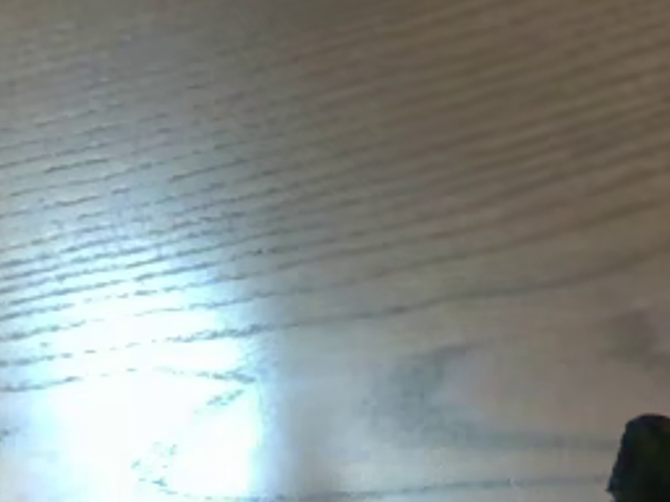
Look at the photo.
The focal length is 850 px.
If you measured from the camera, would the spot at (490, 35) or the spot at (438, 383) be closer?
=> The spot at (490, 35), by the look of it.
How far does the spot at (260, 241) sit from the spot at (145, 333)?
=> They're about 5.1 centimetres apart.
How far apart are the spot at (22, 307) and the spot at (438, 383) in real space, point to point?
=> Just about 14.3 centimetres.
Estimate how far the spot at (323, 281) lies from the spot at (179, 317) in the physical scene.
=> Straight line: 4.9 centimetres.
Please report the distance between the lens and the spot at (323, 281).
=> The spot at (323, 281) sits about 28.3 centimetres away.
